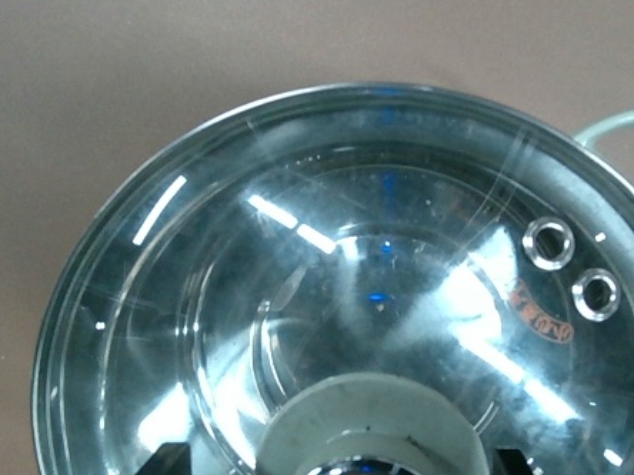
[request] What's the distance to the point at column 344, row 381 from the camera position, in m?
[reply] Somewhere near 0.148 metres.
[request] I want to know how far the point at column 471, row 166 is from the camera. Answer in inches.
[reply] It's 7.2 inches away.
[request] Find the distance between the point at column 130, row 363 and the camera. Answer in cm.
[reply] That's 22.4 centimetres.
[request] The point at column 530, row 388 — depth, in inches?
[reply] Roughly 9.6 inches.
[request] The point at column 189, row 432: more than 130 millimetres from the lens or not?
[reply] Yes
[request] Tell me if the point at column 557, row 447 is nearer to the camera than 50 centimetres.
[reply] Yes
